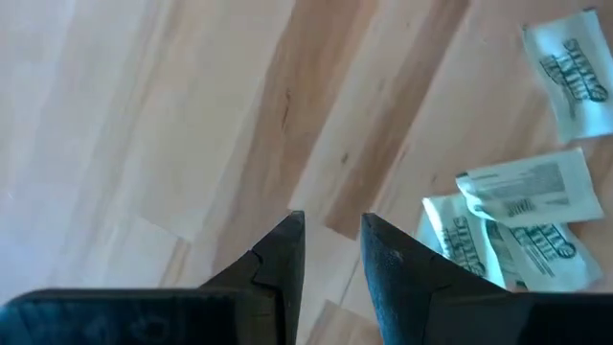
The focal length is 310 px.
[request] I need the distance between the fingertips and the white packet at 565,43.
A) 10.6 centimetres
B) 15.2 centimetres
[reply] B) 15.2 centimetres
